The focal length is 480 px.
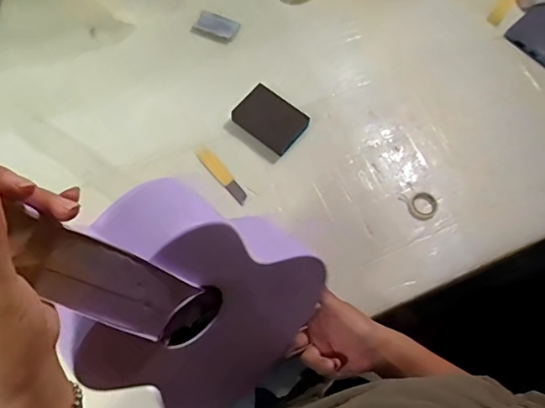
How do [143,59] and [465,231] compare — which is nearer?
[465,231]

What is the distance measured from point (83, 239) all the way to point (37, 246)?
0.024m

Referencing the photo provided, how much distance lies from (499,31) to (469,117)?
13.5 cm

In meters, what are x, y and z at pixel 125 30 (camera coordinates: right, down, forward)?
(-0.245, -0.290, 0.798)

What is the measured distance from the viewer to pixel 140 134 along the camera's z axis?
70.0 cm

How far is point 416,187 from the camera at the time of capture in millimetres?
667

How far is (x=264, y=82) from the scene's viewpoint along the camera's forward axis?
0.707 meters

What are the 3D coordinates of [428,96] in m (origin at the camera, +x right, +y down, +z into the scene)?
(0.243, -0.167, 0.748)

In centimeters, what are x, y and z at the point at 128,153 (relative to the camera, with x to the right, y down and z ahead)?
(-20.7, -7.3, 68.8)

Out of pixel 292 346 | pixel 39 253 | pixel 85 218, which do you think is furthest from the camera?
pixel 85 218

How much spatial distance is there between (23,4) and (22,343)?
0.725 meters

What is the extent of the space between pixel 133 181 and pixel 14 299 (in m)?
0.472

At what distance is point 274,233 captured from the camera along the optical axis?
47.4 centimetres

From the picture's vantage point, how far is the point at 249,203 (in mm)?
665

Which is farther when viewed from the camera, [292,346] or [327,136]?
[327,136]

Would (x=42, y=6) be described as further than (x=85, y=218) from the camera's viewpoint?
Yes

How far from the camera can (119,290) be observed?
293mm

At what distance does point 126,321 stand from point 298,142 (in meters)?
0.437

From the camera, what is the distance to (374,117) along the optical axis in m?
0.712

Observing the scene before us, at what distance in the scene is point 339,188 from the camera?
26.42 inches

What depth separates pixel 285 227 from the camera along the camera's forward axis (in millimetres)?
658

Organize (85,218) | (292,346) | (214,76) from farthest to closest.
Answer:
(214,76) → (85,218) → (292,346)

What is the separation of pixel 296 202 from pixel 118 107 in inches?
12.35
